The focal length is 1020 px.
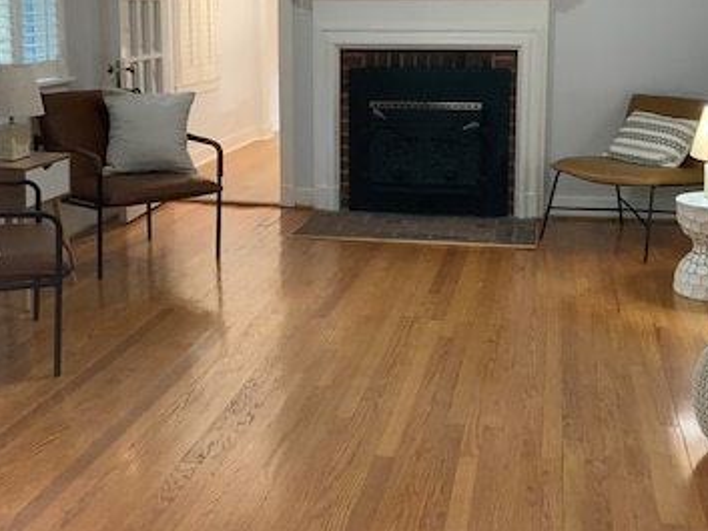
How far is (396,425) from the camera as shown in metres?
3.09

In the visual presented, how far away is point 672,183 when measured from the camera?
500 centimetres

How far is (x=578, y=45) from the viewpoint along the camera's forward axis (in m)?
5.73

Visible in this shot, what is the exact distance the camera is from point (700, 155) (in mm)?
4449

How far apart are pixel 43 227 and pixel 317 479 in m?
1.76

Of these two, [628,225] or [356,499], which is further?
[628,225]

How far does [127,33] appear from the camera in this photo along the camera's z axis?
5433 mm

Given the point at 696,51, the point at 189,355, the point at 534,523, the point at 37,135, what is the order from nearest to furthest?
the point at 534,523, the point at 189,355, the point at 37,135, the point at 696,51

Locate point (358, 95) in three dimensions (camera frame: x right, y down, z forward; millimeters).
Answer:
(23, -989, 5881)

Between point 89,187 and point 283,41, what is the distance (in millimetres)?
1819

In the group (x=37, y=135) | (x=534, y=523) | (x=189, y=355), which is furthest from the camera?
(x=37, y=135)

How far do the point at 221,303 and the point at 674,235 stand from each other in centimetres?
263

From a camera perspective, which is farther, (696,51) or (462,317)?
(696,51)

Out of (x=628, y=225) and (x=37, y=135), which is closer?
(x=37, y=135)

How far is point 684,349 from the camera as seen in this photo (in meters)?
3.76

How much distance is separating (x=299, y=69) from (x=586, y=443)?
3.59 metres

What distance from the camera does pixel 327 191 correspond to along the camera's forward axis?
6.07 meters

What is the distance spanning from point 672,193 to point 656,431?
3.03m

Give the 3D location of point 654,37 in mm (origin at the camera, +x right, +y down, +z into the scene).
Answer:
(1681, -1277, 5644)

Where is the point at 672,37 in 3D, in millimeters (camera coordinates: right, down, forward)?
(1776, -1273, 5625)

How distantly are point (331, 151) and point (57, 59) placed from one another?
5.56 ft

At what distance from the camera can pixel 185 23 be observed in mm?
7329

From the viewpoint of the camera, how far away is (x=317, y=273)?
4.75 m
